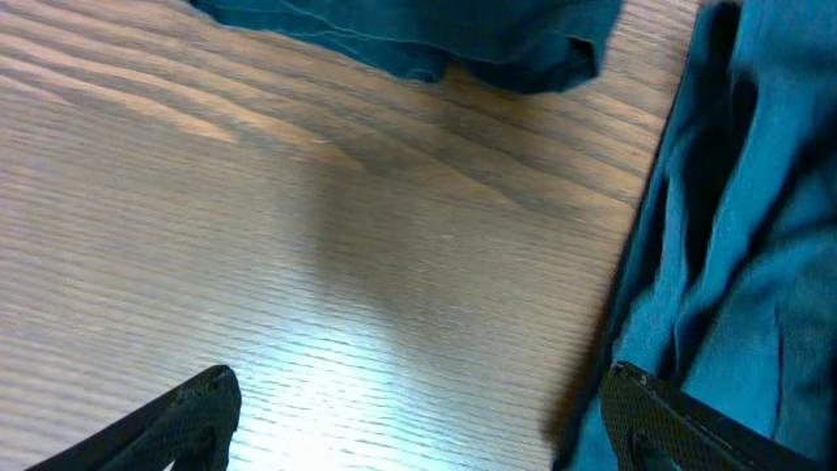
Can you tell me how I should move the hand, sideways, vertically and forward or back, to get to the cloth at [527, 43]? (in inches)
Right: 1.7 inches / up: 2.6 inches / forward: 4.6 inches.

